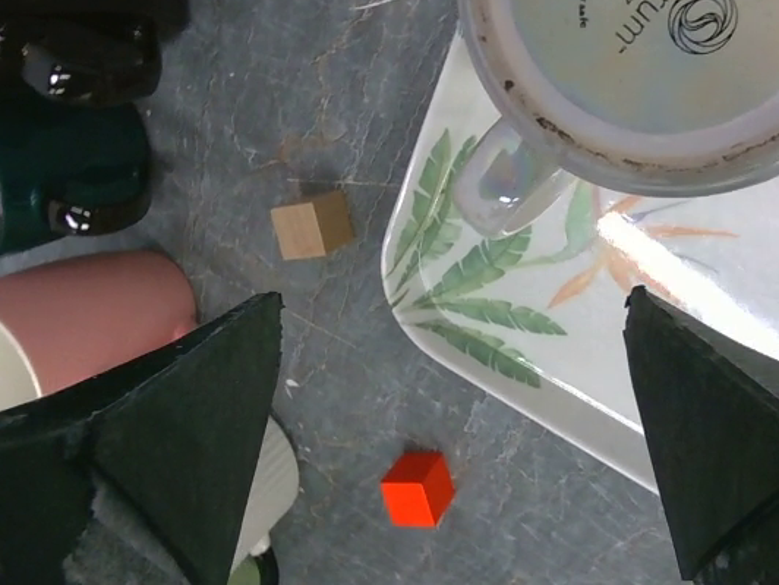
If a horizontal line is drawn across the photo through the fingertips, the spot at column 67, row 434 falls below it.
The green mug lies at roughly 269 millimetres from the camera.
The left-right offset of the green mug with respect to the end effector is 190 millimetres left.
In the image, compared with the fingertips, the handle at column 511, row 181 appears higher.
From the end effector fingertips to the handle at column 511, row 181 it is 36 millimetres.
